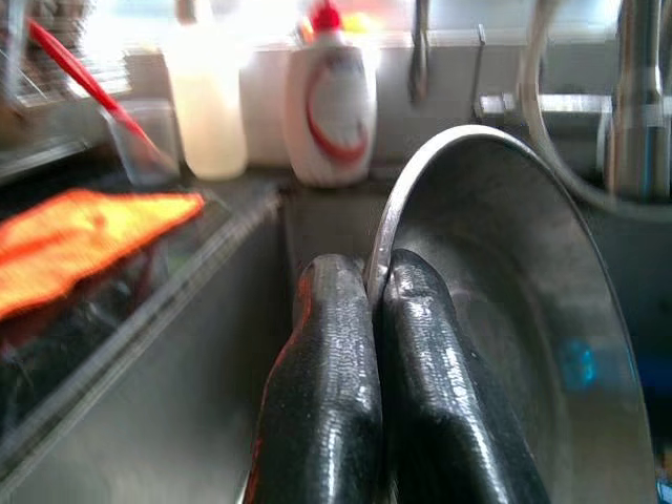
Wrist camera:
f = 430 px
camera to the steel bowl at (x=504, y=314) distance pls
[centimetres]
About 18.5 cm.
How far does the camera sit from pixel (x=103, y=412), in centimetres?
About 19.7 cm.
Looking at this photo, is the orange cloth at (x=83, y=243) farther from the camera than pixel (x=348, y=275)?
Yes.
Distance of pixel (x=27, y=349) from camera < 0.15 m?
No.
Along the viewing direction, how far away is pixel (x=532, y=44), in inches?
About 12.7 in.
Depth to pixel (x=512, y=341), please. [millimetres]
About 184 mm.
